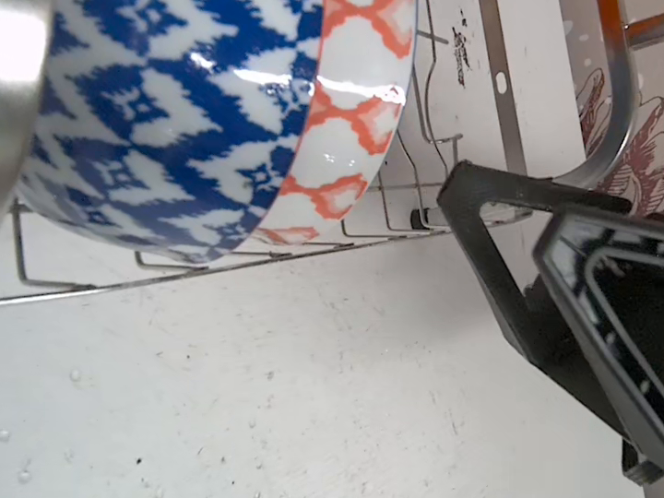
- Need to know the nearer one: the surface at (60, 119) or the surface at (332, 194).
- The surface at (60, 119)
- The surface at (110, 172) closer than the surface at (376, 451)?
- Yep
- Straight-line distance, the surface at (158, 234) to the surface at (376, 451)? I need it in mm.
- 245 mm
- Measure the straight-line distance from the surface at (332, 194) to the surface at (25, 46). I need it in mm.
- 87 mm
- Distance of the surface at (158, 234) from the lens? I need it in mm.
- 141 mm
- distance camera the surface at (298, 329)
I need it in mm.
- 319 mm
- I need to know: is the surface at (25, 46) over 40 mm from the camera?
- Yep
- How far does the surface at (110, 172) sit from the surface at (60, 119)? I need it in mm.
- 12 mm
